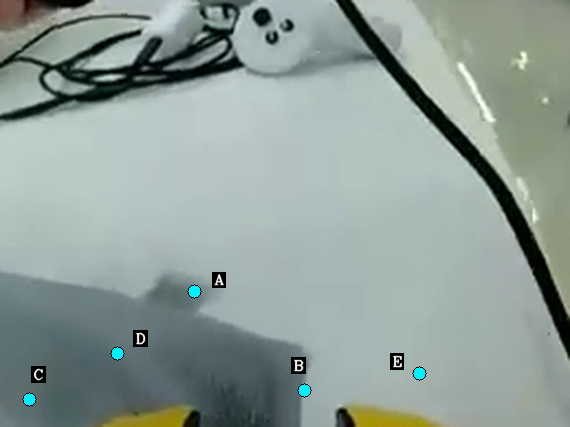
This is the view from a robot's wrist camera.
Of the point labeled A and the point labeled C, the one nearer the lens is the point labeled C.
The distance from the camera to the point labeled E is 15.2 cm.
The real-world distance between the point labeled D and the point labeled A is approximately 4.1 cm.
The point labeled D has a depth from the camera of 15.6 cm.
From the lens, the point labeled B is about 14.8 cm away.
